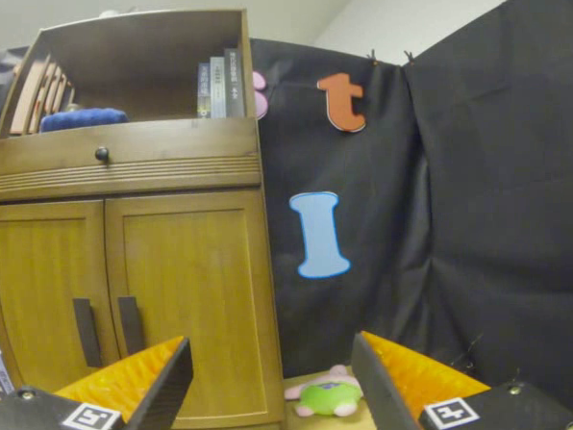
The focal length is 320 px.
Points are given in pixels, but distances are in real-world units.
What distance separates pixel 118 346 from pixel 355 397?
52.5cm

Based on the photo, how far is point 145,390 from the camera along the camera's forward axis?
9.2 cm

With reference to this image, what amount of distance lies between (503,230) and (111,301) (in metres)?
1.048

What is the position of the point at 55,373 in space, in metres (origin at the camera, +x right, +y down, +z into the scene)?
(-0.427, 0.342, 0.381)

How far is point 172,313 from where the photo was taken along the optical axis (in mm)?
469

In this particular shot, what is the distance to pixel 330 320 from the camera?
3.108ft

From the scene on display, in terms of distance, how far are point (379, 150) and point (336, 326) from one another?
2.400 feet

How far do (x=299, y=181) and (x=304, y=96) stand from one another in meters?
0.387

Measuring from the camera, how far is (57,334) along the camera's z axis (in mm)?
400

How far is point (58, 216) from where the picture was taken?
0.432m

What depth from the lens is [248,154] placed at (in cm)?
54.6

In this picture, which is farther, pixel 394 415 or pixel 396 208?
pixel 396 208

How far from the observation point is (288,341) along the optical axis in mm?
903

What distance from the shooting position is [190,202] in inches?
19.81

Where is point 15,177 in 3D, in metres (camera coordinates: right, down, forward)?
(-0.506, -0.079, 0.409)

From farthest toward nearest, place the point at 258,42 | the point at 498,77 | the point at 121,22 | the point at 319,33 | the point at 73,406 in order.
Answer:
the point at 319,33 > the point at 258,42 > the point at 498,77 > the point at 121,22 > the point at 73,406

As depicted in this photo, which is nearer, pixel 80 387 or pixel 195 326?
pixel 80 387

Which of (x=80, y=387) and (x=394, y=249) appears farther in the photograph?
(x=394, y=249)

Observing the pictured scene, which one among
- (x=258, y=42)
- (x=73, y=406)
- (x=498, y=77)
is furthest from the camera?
(x=258, y=42)

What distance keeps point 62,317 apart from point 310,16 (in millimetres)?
2880

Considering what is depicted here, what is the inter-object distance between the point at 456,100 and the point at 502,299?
2.721 feet

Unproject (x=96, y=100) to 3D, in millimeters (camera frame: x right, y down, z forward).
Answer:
(-636, -441, 831)

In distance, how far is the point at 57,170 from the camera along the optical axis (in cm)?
44.1
